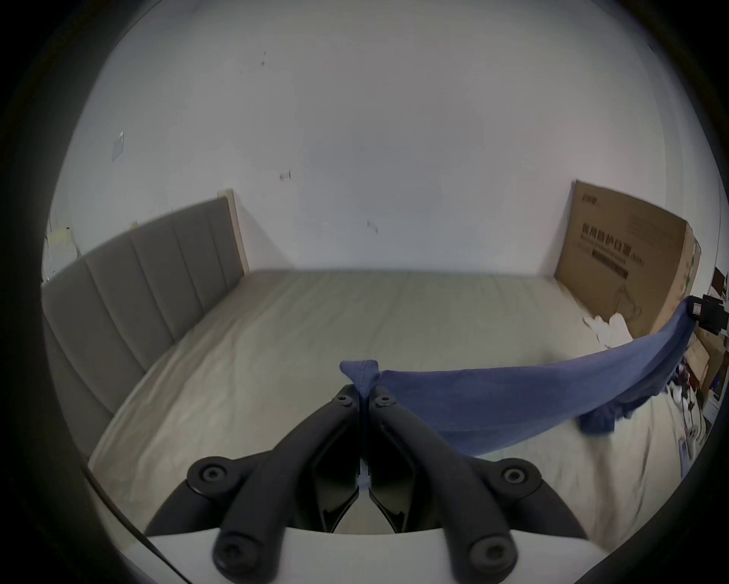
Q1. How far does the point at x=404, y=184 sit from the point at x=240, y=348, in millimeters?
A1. Around 740 mm

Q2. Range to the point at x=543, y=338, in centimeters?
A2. Around 45.6 cm

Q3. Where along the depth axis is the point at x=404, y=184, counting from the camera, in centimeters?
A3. Around 71.2 cm

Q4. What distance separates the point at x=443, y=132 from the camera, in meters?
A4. Around 0.594 m

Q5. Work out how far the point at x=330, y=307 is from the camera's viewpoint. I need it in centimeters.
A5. Around 62.7 cm

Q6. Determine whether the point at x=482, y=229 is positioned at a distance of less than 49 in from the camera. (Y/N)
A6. Y

